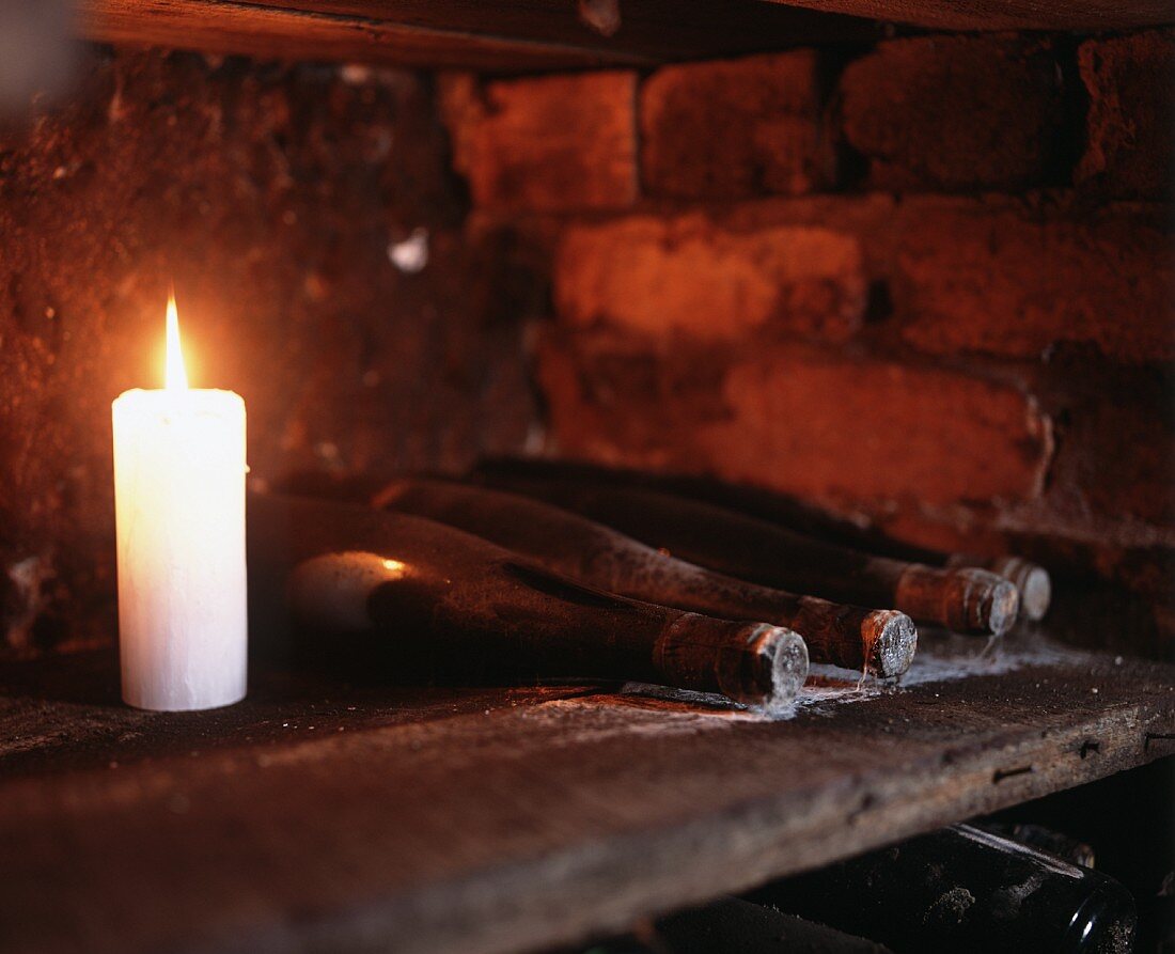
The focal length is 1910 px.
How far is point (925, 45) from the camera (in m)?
0.783
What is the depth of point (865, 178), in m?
0.838
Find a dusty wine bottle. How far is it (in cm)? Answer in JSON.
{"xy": [792, 518], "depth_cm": 85.3}
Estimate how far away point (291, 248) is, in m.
0.889
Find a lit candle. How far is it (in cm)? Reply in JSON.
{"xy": [179, 540], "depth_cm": 67.7}
